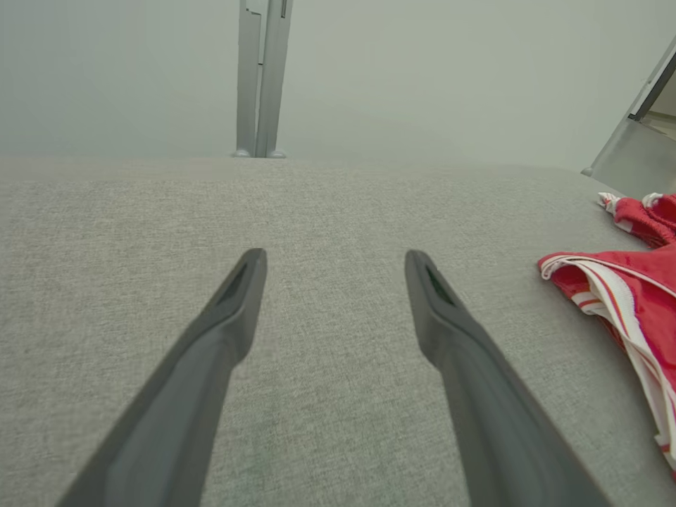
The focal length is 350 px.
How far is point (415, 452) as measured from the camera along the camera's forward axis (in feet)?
0.50

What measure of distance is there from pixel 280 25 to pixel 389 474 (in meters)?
0.60

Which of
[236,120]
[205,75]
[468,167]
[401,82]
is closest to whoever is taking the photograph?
[468,167]

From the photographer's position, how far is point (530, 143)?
2.881ft

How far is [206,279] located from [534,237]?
28.8 cm

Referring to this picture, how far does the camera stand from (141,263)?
19.7 cm

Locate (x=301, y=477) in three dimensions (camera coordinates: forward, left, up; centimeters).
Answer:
(13.5, 1.4, -8.8)

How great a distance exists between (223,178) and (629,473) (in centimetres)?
32.8

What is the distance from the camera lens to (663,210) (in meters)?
0.37

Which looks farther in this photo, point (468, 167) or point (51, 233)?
point (468, 167)

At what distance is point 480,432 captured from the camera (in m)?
0.06

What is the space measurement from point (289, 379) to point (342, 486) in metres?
0.05

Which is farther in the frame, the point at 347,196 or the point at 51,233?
the point at 347,196

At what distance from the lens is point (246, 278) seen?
3.44 inches

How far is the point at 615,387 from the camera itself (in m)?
0.21

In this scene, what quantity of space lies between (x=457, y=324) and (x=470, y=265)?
19.8cm

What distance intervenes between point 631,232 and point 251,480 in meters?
0.45

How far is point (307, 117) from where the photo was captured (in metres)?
0.63

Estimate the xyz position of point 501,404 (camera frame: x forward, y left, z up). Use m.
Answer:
(0.064, -0.030, -0.028)

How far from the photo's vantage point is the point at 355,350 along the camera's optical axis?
18.3 cm

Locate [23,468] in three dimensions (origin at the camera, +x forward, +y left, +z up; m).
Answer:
(0.115, 0.114, -0.078)

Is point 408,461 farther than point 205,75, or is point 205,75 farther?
point 205,75

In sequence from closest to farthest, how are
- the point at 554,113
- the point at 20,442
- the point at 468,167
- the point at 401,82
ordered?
the point at 20,442, the point at 468,167, the point at 401,82, the point at 554,113
